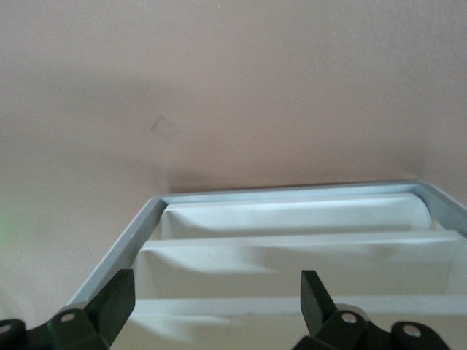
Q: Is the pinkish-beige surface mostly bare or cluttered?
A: It is mostly bare.
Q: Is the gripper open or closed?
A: The gripper is open.
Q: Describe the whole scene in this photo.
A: A white object with ridge-like or tiered sections and a grey rim fills the lower part of the view. Behind it is a plain pinkish-beige surface with a small faint mark. Two black gripper fingers reach in from the bottom edge.
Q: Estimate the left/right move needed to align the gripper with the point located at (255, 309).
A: 2.2 centimetres right
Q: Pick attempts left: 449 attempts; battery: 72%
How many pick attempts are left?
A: There are 449 attempts left.
